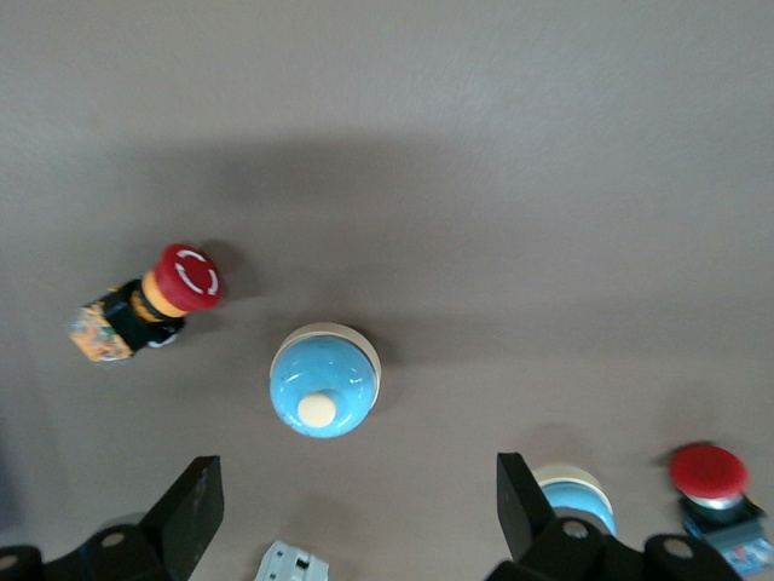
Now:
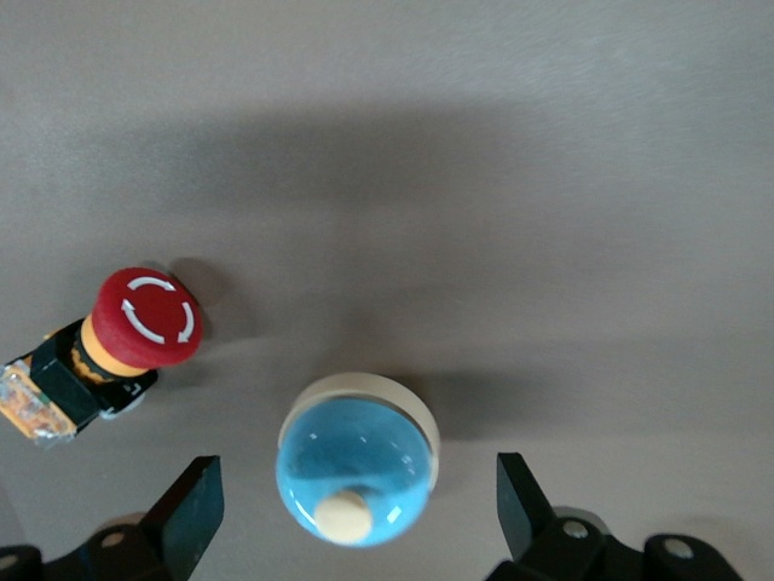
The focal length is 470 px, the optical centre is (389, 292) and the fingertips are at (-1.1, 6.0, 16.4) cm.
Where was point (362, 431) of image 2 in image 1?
[331, 357]
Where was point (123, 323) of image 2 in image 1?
[177, 278]
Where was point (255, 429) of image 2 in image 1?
[252, 363]
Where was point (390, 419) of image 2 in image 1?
[348, 350]
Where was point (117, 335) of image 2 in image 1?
[174, 285]
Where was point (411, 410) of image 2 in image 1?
[363, 346]
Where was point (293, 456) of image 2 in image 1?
[283, 373]
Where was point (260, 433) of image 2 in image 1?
[255, 367]
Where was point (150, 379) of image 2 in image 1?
[180, 325]
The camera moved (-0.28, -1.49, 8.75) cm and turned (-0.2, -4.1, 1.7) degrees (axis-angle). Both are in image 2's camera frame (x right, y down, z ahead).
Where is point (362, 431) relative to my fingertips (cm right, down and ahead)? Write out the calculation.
Match in image 1: (331, 357)
Lens distortion: small
With the camera's turn undone = (331, 357) rotated by (0.2, 4.1, -1.7) degrees = (367, 356)
Parallax in y = 356 - 431 = -75 px
Pixels from centre = 356 - 292 = 64 px
Depth = (focal length × move down - pixels from centre × move ahead) / parallax = (470 × (-1.49) - 64 × 8.75) / (-75) = (-700.3 - 560) / (-75) = -1260.3 / (-75) = 16.8 cm
Right of the camera = (x - centre x) × depth / focal length = (362 - 389) × 16.8 / 470 = -1.0 cm
Down from the camera = (y - centre y) × depth / focal length = (431 - 292) × 16.8 / 470 = 5.0 cm
From the fingertips = (right, down, depth) - fingertips = (-1.0, 5.0, 16.8) - (-1.1, 6.0, 16.4) = (0.1, -1.0, 0.4) cm
Is that point where the fingertips would close? maybe
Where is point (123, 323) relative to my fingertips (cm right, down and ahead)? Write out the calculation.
Match in image 1: (177, 278)
Lens distortion: small
With the camera's turn undone = (177, 278) rotated by (0.2, 4.1, -1.7) degrees = (216, 282)
Parallax in x = 216 - 123 = 93 px
Pixels from centre = 216 - 389 = -173 px
Depth = (focal length × move right - pixels from centre × move ahead) / parallax = (470 × (-0.28) - (-173) × 8.75) / 93 = (-131.6 - (-1513.75)) / 93 = 1382.15 / 93 = 14.9 cm
Right of the camera = (x - centre x) × depth / focal length = (123 - 389) × 14.9 / 470 = -8.4 cm
Down from the camera = (y - centre y) × depth / focal length = (323 - 292) × 14.9 / 470 = 1.0 cm
From the fingertips = (right, down, depth) - fingertips = (-8.4, 1.0, 14.9) - (-1.1, 6.0, 16.4) = (-7.3, -5.0, -1.5) cm
Is that point where the fingertips would close? no
